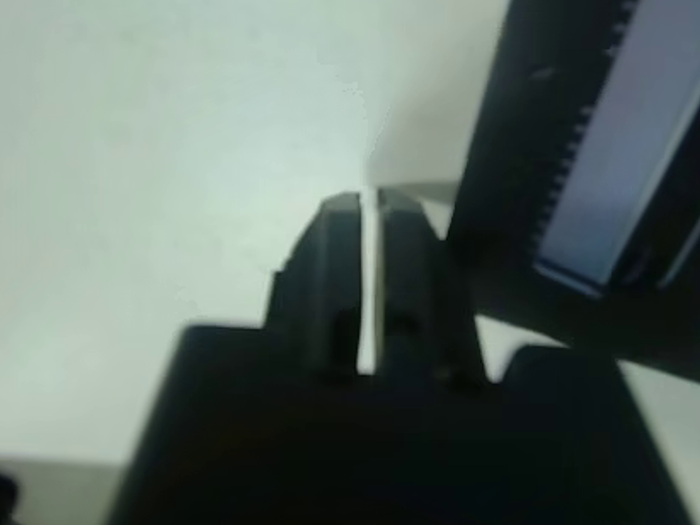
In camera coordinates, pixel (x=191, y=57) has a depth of 12.4 centimeters.
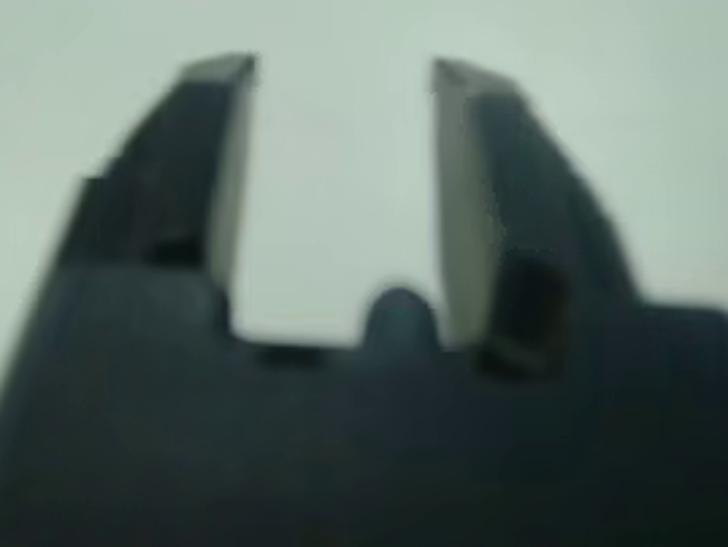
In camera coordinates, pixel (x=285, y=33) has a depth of 25.5 centimeters.
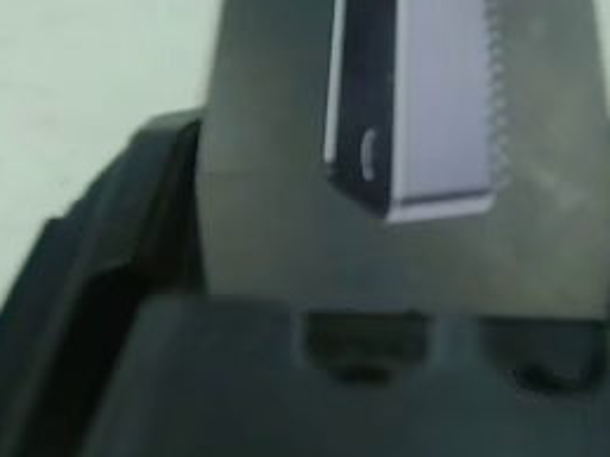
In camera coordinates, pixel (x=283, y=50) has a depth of 9.9 centimeters.
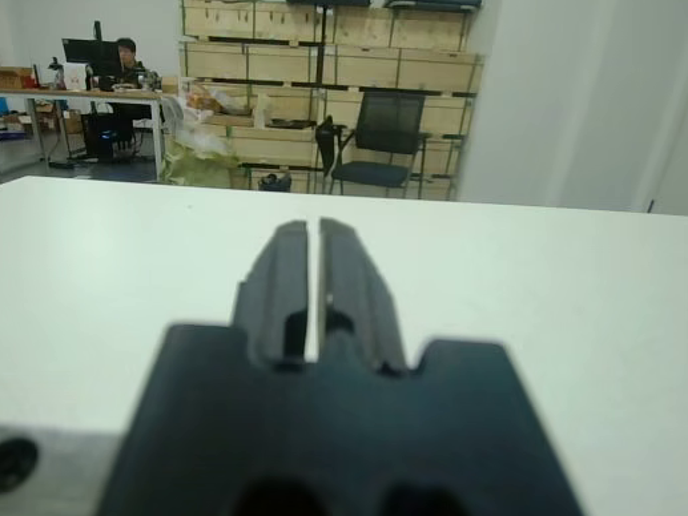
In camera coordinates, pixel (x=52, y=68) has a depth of 324.4 centimeters.
